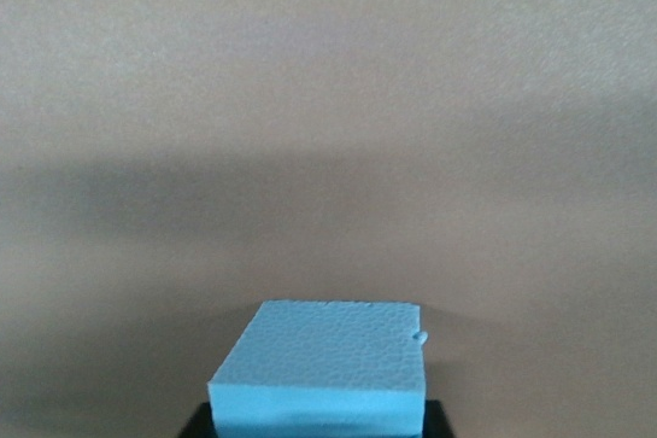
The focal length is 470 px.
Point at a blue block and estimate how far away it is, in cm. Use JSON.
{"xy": [318, 387], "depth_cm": 11.9}
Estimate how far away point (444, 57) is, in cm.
14.5
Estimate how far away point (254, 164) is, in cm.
16.0
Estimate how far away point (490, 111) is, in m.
0.148
